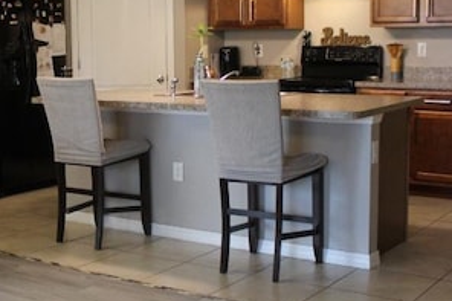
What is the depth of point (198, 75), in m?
5.176
